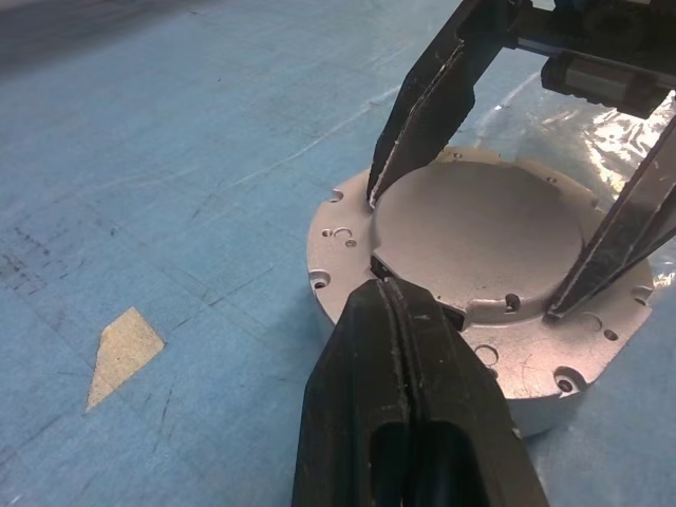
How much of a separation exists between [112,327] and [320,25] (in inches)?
12.14

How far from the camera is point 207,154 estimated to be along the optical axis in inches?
8.78

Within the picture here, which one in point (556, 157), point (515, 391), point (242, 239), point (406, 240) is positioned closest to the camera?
point (515, 391)

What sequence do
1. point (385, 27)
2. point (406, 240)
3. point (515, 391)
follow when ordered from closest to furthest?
point (515, 391), point (406, 240), point (385, 27)

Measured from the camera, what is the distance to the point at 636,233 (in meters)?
0.091

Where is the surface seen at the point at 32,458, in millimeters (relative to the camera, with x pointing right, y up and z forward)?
(-89, -59, 120)

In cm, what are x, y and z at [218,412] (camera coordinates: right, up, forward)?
(-3.7, -4.8, 12.7)

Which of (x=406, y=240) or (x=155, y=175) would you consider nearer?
(x=406, y=240)

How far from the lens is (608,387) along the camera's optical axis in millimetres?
127

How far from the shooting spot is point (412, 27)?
1.113ft

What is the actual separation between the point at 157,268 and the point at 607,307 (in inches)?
6.07

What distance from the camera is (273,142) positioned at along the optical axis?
0.228 metres

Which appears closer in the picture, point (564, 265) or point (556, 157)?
point (564, 265)

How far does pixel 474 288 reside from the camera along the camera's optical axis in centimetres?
10.1

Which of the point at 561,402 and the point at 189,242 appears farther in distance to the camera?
the point at 189,242

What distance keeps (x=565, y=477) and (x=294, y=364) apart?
8.3 centimetres

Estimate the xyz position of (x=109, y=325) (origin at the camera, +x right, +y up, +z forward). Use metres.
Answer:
(-0.083, -0.025, 0.150)

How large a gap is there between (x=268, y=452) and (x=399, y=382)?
0.073m

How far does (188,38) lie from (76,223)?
232 millimetres

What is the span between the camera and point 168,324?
149 millimetres

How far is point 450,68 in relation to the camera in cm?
12.2

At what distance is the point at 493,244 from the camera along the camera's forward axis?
0.109 metres

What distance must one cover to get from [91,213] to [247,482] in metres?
0.147
